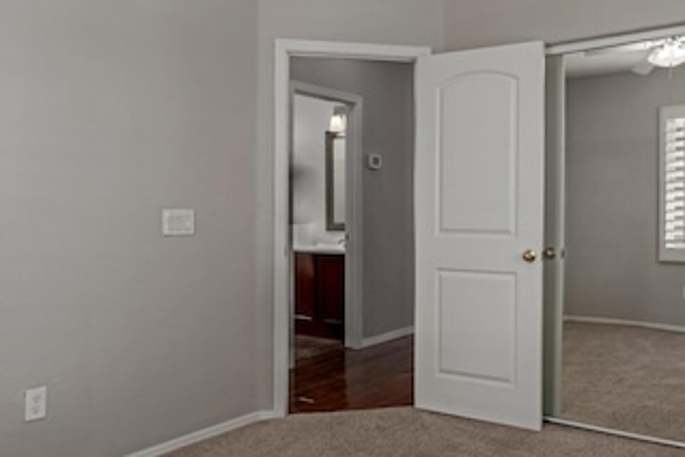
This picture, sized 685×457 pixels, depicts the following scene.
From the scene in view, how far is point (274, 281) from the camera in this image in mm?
3950

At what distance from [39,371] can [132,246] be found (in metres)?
0.65

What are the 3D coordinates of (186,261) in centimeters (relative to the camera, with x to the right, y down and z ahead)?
(-76, 16, 357)

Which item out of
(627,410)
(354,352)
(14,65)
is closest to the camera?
(14,65)

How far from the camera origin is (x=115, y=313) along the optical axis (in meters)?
3.27

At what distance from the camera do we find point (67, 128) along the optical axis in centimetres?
307

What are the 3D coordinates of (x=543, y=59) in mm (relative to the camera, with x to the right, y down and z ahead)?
(1055, -882, 3521)

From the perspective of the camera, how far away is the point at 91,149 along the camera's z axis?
3.16m

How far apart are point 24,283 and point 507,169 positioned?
230 centimetres

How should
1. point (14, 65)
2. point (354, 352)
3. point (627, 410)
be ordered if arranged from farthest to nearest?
point (354, 352) → point (627, 410) → point (14, 65)

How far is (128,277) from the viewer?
3.32m

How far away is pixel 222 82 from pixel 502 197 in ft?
5.22

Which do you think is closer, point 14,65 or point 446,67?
point 14,65

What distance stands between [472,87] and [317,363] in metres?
2.46

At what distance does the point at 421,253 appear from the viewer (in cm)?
397

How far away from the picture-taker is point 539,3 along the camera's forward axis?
3.62m

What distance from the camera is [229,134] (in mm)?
3773

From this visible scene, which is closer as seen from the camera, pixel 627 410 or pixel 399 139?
pixel 627 410

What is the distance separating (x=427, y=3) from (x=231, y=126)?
135 centimetres

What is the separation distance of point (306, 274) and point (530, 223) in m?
2.93

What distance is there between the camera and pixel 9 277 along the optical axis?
288 cm

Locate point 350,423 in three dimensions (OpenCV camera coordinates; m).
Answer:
(0.05, 1.04, 3.76)
